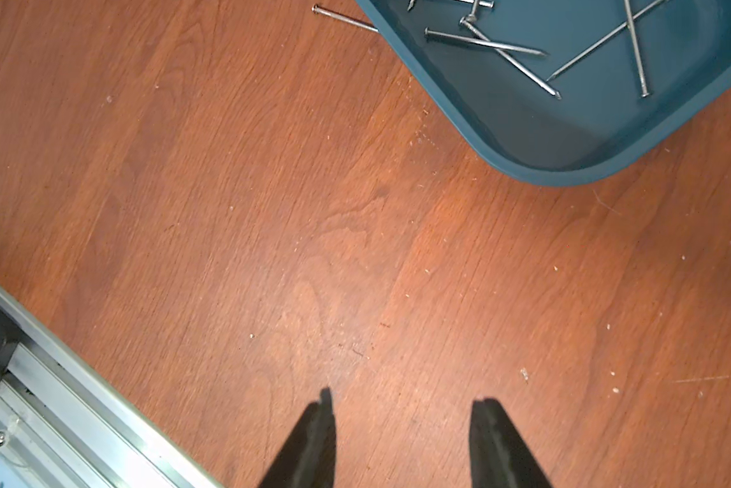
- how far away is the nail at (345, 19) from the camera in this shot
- The nail at (345, 19) sits 28.4 centimeters from the camera.
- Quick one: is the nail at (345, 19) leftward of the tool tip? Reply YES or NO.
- YES
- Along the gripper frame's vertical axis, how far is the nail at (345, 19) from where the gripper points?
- The gripper's vertical error to the nail at (345, 19), expressed in its own frame, is 5.2 centimeters up.
